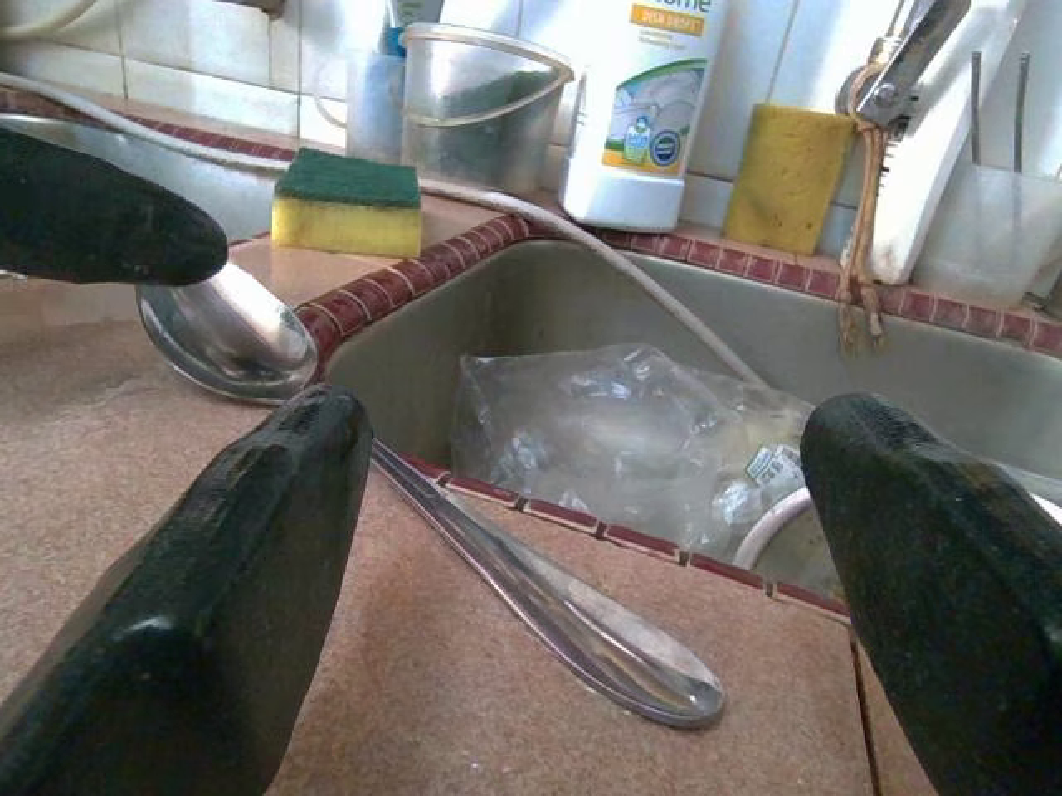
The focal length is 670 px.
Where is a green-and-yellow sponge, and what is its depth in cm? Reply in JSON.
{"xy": [337, 203], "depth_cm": 30.0}
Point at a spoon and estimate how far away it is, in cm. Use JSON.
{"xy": [223, 330], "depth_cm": 17.6}
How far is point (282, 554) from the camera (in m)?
0.068
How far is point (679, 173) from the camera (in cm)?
43.1
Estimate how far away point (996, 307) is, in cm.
42.0
